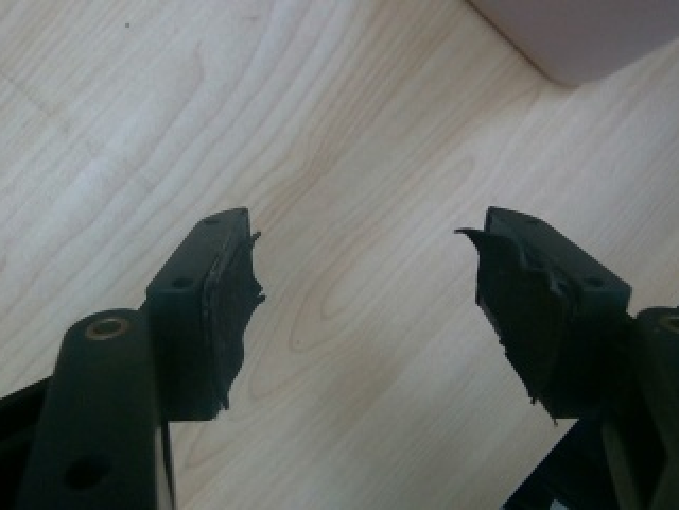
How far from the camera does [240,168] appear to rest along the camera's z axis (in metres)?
0.21

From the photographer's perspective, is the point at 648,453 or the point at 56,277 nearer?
the point at 648,453

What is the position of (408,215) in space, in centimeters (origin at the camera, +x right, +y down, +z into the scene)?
(3.3, -1.9, 22.0)

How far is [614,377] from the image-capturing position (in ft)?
0.25

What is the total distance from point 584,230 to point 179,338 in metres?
0.21

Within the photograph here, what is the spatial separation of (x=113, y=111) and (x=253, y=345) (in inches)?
4.95

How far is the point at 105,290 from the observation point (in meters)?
0.21

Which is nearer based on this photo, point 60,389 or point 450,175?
point 60,389

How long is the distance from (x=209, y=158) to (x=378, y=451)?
0.16 meters

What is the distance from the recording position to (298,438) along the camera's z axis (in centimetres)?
22.0

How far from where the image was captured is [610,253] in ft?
0.75

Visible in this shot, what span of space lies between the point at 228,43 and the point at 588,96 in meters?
0.17

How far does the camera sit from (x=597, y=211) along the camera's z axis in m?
0.23

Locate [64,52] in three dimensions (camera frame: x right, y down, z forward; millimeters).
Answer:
(-126, -93, 208)

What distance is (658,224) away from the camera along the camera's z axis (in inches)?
9.06

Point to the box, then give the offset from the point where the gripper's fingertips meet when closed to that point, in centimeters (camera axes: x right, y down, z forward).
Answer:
(599,37), offset (9.8, -8.1, 7.2)

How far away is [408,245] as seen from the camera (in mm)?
220
